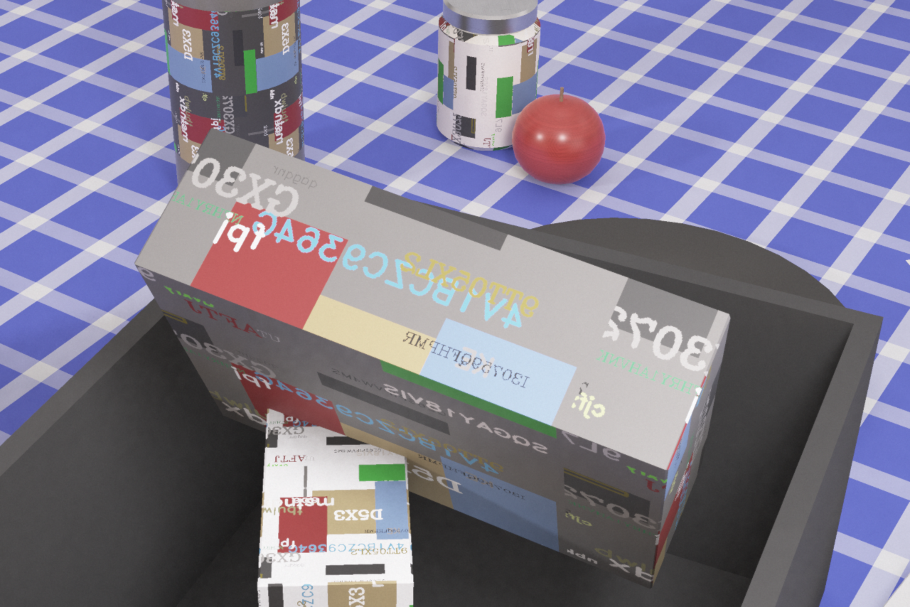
Question: Check which of the surface at <380, 387> and the surface at <431, 502> is farther from the camera.
Answer: The surface at <431, 502>

Question: How much extra distance from the camera does the jar seen at <485, 70> have compared with the box seen at <442, 350>?
Answer: Around 575 millimeters

Question: Which of the surface at <703, 583> or the surface at <798, 219> is the shorter distance from the camera?
Answer: The surface at <703, 583>

Question: camera to the surface at <62, 465> distance pls
Answer: Around 664 millimeters

Question: how far away is the surface at <446, 451> from the camera in this shot
Answer: Around 627 millimeters

Question: I want to know how far the surface at <24, 512> is from the camera.
Answer: Around 645 millimeters

